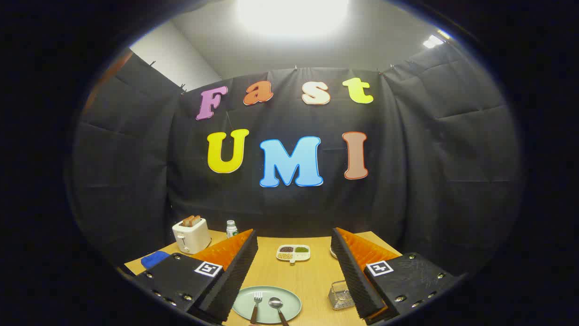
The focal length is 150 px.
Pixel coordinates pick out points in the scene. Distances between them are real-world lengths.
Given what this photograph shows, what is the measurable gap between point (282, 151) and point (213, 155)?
299mm

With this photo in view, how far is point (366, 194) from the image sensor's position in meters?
0.509

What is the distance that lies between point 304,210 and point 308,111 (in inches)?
16.91

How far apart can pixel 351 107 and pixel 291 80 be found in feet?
0.975

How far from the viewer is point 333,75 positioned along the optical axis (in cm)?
58.0

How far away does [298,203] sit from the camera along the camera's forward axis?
0.526 metres

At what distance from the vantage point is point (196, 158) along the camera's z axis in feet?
1.960

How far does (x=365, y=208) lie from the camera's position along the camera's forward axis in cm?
50.3

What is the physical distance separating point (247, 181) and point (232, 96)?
0.455m

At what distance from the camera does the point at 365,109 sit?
0.540m

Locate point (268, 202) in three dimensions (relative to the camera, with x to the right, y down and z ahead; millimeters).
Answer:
(-77, 164, 538)

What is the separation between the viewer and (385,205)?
0.486 meters

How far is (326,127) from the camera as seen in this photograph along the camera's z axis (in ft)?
1.832

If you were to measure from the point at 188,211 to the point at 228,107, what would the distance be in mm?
576

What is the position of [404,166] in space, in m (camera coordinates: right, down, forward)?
(0.455, 0.009, 0.488)

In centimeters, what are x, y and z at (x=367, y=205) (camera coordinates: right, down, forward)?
(29.2, 17.9, 50.3)

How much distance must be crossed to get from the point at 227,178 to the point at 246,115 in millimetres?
304

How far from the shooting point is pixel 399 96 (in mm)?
532
